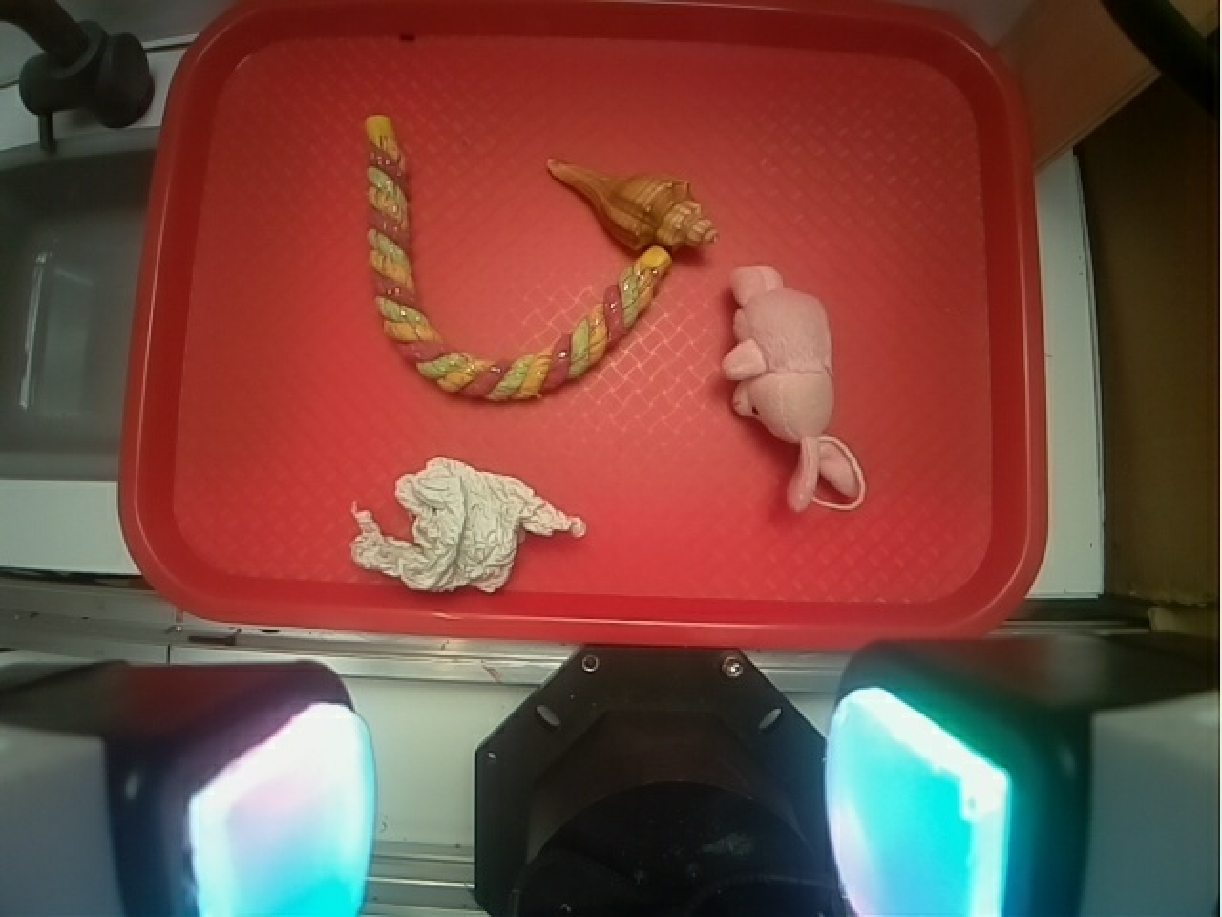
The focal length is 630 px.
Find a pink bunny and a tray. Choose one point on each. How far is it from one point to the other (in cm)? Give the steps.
Pink bunny: at (778, 363), depth ≈ 25.4 cm
Tray: at (846, 138), depth ≈ 29.3 cm
Difference in the image plane ≈ 12.6 cm
Depth difference = 29.3 − 25.4 = 3.9 cm
Straight-line distance = √(difference in the image plane² + depth difference²) = √(12.6² + 3.9²) = 13.2 cm
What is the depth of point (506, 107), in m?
0.294
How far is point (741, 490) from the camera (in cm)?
28.3
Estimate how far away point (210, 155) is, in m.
0.296
